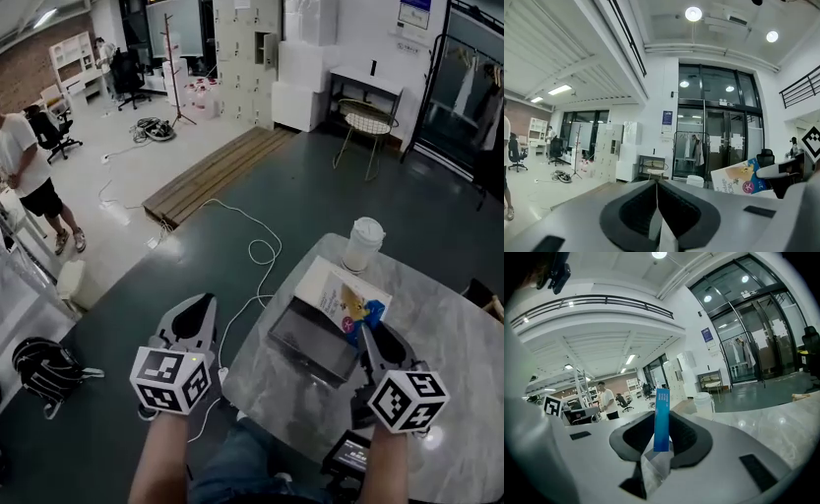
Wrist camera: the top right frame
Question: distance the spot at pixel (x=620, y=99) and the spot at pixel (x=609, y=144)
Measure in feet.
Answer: It's about 5 ft.

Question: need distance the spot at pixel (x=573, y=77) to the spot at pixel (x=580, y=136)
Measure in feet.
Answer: I'd say 8 ft.

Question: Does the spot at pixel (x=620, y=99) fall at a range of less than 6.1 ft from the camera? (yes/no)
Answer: no

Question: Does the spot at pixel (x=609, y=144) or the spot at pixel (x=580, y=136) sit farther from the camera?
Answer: I think the spot at pixel (x=580, y=136).

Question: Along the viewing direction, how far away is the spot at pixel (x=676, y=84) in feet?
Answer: Depth: 11 ft.

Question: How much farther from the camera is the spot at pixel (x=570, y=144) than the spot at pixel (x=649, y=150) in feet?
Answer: By about 2 ft.

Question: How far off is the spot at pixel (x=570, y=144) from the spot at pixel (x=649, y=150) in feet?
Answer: About 13 ft apart.

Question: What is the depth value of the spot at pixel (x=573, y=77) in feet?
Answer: Somewhere near 6 ft.

